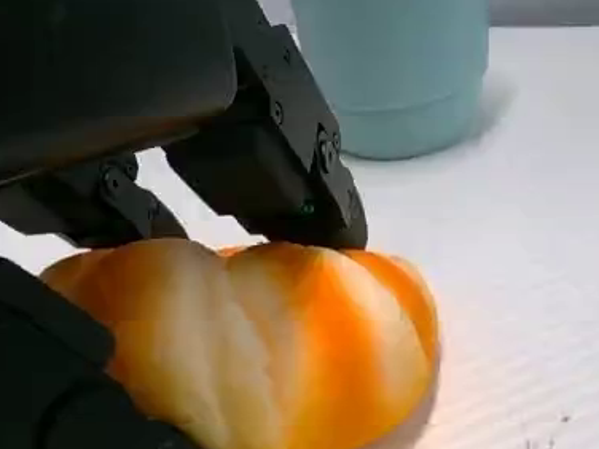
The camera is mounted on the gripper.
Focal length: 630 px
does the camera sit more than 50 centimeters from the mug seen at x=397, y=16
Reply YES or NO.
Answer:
NO
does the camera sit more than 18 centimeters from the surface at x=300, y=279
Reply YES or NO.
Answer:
NO
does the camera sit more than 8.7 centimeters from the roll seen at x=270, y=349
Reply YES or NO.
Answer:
YES
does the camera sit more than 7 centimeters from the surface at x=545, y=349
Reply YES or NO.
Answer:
YES
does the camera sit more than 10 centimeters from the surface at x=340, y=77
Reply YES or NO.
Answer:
YES
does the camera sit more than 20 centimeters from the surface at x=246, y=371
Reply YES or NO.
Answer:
NO
